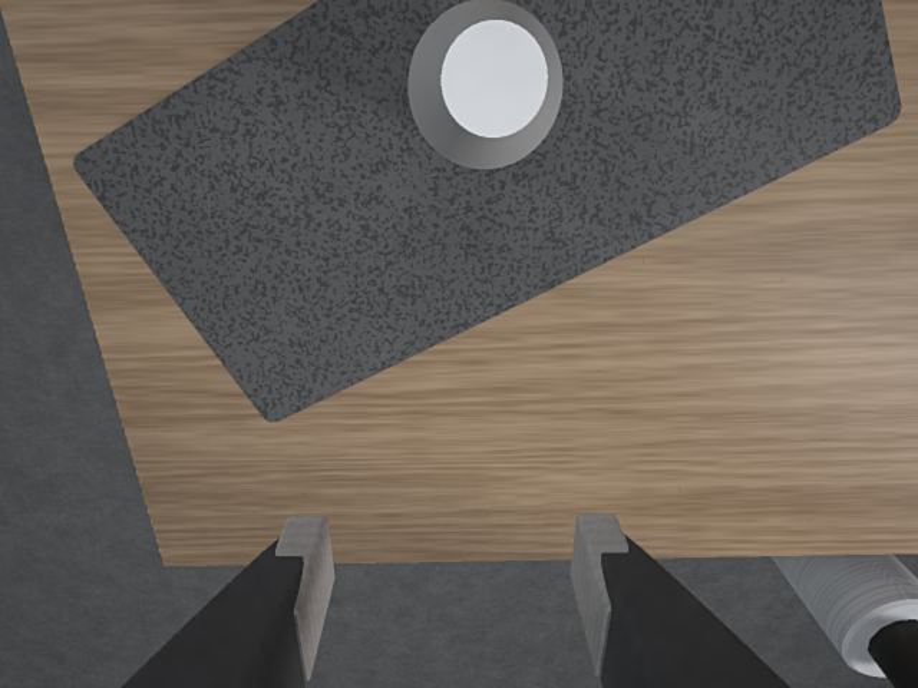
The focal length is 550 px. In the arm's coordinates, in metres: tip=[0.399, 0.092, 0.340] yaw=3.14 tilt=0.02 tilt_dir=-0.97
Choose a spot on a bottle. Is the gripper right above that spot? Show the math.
Bottle: pixel (485, 83)
Going straight down, the gripper lands at: (454, 260)
Error right in the picture ≈ 0.009 m
Error up in the picture ≈ 0.093 m
Picture right, in the arm's axes = (cos(yaw), sin(yaw)) = (cos(3.14), sin(3.14)) = (-1.000, 0.002)
Picture up, in the arm's axes = (-sin(yaw), cos(yaw)) = (-0.002, -1.000)
Move = error right · picture right + error up · picture up = 0.009 · (-1.000, 0.002) + 0.093 · (-0.002, -1.000) = (-0.009, -0.093) m
New position = tip + move = (0.399, 0.092) + (-0.009, -0.093) = (0.390, -0.001) m
Length of the move = √((-0.009)² + (-0.093)²) = 0.093 m
Lined up (within 0.02 m)? 0.093 ≥ 0.02, so no
